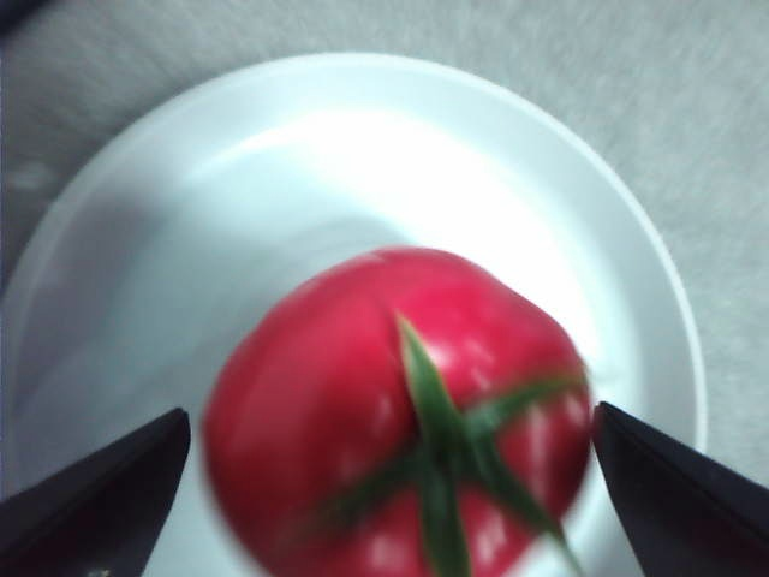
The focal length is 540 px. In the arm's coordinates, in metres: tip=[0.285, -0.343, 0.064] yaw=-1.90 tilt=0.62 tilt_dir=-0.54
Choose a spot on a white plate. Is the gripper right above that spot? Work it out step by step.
White plate: at (286, 167)
Where the gripper would land: (397, 420)
Gap right in the picture ≈ -0.029 m
Gap up in the picture ≈ 0.075 m
Picture right, in the arm's axes = (cos(yaw), sin(yaw)) = (cos(-1.90), sin(-1.90)) = (-0.323, -0.946)
Picture up, in the arm's axes = (-sin(yaw), cos(yaw)) = (0.946, -0.323)
Move = gap right * picture right + gap up * picture up = -0.029 * (-0.323, -0.946) + 0.075 * (0.946, -0.323) = (0.080, 0.003) m
Goal = tip + move = (0.285, -0.343) + (0.080, 0.003) = (0.365, -0.340) m
Length of the move = sqrt(0.080^2 + 0.003^2) = 0.080 m
Lined up (within 0.02 m)? 0.080 >= 0.02, so no
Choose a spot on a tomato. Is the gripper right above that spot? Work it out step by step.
Tomato: at (310, 411)
Where the gripper would land: (397, 420)
Gap right in the picture ≈ -0.019 m
Gap up in the picture ≈ 0.001 m
Picture right, in the arm's axes = (cos(yaw), sin(yaw)) = (cos(-1.90), sin(-1.90)) = (-0.323, -0.946)
Picture up, in the arm's axes = (-sin(yaw), cos(yaw)) = (0.946, -0.323)
Move = gap right * picture right + gap up * picture up = -0.019 * (-0.323, -0.946) + 0.001 * (0.946, -0.323) = (0.007, 0.018) m
Goal = tip + move = (0.285, -0.343) + (0.007, 0.018) = (0.292, -0.325) m
Length of the move = sqrt(0.007^2 + 0.018^2) = 0.019 m
Lined up (within 0.02 m)? 0.019 < 0.02, so yes
